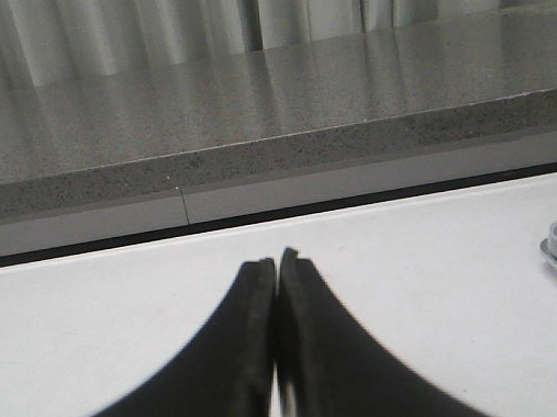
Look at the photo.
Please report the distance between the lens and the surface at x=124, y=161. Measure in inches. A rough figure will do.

22 inches

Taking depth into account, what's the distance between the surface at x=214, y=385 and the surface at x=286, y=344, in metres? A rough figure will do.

0.03 metres

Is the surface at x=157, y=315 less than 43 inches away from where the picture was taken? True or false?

true

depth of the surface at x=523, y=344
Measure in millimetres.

378 millimetres

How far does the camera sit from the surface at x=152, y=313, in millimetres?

477 millimetres

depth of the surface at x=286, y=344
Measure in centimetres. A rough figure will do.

10 centimetres

